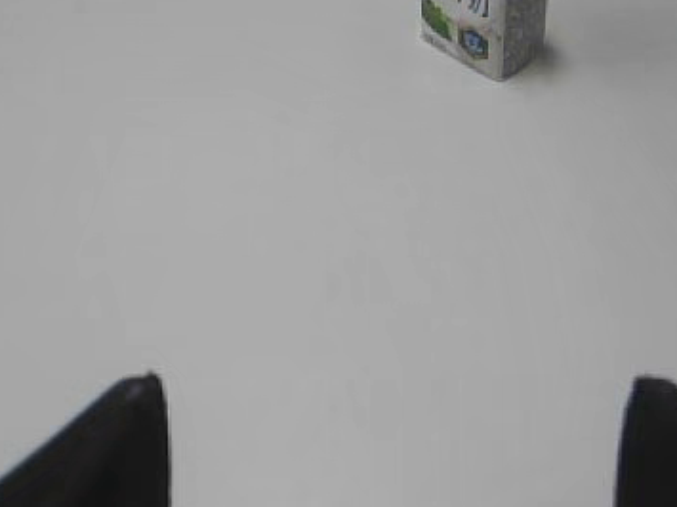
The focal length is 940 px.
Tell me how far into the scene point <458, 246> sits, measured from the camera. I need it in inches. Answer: Approximately 17.0in.
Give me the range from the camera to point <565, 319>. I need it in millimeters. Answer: Its depth is about 398mm.
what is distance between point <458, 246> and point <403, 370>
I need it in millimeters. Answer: roughly 71mm
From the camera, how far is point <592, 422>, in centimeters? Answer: That's 36.6cm.
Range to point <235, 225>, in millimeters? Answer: The depth is 453mm.
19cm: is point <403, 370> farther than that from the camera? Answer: Yes.
